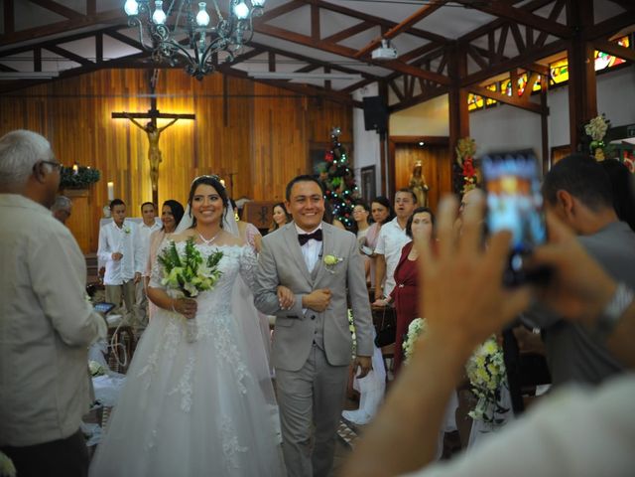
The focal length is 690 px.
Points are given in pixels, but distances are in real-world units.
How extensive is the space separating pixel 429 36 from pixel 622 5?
4.92 m

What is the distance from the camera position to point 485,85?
15.0m

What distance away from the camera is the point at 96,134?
1791 centimetres

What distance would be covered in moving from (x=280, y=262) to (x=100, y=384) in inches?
92.7

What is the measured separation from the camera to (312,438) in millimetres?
5527

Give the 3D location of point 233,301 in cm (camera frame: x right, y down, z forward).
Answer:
(-62, 46, 511)

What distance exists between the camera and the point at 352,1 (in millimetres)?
12625

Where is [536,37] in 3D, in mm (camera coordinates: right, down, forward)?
(3779, -3470, 11961)

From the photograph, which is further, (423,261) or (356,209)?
(356,209)

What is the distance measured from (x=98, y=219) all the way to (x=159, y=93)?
11.8ft

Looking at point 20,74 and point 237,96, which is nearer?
point 20,74

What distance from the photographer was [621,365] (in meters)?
1.28

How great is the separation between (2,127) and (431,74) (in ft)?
35.3

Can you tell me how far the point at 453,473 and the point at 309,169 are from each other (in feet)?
60.4

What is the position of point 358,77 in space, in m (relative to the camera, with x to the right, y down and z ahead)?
(0.94, -3.70, 15.88)

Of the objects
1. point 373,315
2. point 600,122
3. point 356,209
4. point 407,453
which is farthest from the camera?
point 356,209

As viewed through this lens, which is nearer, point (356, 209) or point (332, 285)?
point (332, 285)

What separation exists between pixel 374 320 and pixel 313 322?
2790 millimetres

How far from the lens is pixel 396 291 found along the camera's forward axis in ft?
17.8

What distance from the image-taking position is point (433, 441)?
2.51 feet

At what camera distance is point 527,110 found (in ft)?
45.9

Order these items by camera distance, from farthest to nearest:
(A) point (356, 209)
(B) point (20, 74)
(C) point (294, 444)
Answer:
(B) point (20, 74) → (A) point (356, 209) → (C) point (294, 444)

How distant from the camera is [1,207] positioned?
2439 mm
